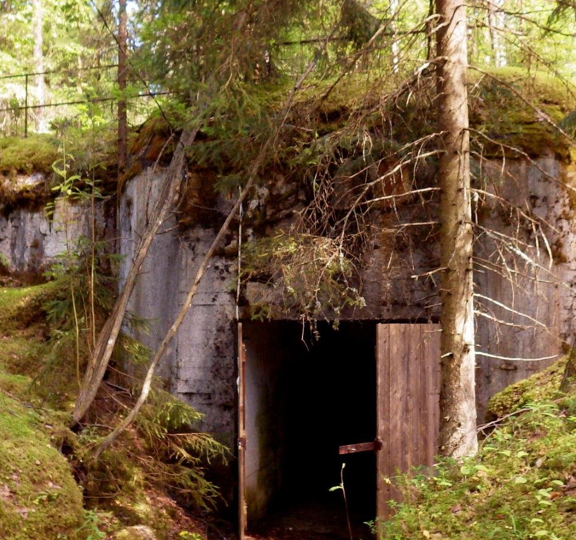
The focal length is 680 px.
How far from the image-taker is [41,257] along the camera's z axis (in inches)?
438

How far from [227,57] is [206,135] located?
2.20 m

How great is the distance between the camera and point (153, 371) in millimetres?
7614

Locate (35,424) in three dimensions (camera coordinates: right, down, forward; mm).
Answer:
(-2464, 1505, 6508)

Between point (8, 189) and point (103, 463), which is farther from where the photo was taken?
point (8, 189)

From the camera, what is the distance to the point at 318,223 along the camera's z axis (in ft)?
24.5

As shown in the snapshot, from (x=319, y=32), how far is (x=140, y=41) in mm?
2054

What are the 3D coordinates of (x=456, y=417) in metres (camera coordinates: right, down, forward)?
(1.31, 1.14, 5.34)

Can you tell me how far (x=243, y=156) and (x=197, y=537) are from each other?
4.14 meters

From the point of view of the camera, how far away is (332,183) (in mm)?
7461

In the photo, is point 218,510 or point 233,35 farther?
point 218,510

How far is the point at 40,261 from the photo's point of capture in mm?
11120

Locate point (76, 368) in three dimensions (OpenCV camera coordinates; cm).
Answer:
(-219, 103, 696)

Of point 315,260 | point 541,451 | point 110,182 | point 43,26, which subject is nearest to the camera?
point 541,451

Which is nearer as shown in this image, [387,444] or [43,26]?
[387,444]

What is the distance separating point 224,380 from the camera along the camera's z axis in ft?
26.3

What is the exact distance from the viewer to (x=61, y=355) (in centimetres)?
728

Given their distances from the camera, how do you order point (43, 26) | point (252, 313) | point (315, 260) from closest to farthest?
point (315, 260), point (252, 313), point (43, 26)

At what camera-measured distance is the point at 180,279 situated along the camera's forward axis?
819 cm

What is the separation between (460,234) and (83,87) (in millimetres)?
10976

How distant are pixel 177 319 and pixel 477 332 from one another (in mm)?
3065

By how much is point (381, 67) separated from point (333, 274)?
7.53ft

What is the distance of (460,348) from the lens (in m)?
5.29
